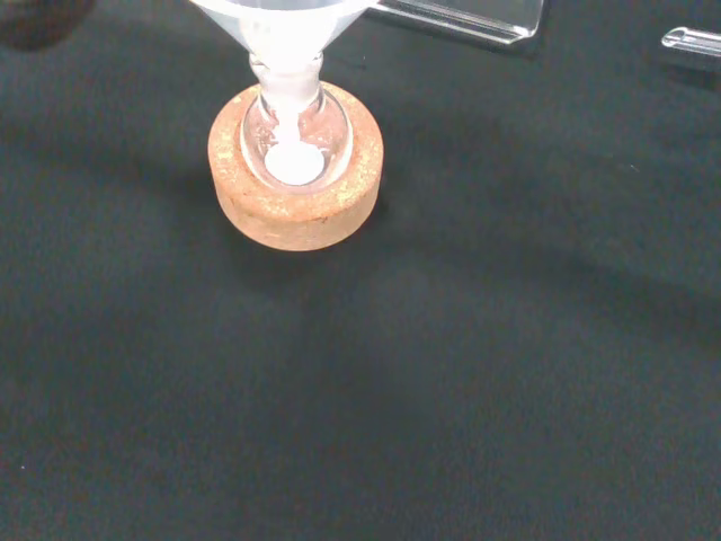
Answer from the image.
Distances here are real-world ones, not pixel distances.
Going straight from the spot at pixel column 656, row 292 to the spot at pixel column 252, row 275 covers 19.0 centimetres.
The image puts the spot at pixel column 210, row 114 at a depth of 35.2 centimetres.
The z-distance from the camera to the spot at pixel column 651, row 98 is 38.2 centimetres.
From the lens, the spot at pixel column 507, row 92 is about 37.5 centimetres away.
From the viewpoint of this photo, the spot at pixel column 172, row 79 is 35.9 centimetres away.
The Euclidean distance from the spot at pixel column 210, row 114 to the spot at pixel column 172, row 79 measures 2.9 centimetres.
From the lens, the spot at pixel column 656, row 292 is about 32.9 centimetres away.
